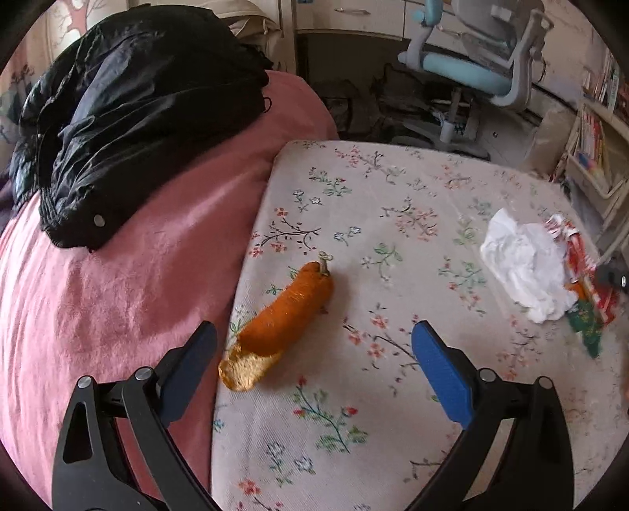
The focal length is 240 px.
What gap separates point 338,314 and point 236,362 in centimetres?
6.9

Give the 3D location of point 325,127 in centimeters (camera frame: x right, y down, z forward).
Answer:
(2.7, -27.1, 46.1)

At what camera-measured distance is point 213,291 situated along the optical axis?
0.148m

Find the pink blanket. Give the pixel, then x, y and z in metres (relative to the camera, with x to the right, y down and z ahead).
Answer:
(118, 274), at (-0.127, 0.012, 0.121)

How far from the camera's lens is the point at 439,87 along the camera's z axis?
3.542 feet

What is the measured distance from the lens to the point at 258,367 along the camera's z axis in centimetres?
11.5

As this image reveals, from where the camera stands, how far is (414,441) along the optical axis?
99 millimetres

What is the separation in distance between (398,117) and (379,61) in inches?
15.73

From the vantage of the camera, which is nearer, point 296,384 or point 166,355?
point 166,355

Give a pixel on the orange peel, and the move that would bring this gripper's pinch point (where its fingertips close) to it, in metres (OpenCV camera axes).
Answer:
(283, 318), offset (-0.015, -0.001, -0.003)

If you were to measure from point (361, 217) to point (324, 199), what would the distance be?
0.037 m

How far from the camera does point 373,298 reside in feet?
0.514

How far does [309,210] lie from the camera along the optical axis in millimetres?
204

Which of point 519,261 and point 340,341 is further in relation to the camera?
point 519,261

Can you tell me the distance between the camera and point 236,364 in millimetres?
120

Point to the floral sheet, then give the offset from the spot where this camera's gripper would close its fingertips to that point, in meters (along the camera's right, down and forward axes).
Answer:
(393, 188), offset (0.081, -0.102, 0.095)

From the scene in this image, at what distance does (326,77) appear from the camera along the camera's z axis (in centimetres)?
114.9

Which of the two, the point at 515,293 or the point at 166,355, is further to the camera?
the point at 515,293

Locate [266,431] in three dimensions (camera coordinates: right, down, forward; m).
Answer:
(-0.025, 0.095, 0.105)

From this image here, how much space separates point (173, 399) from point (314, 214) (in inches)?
6.68
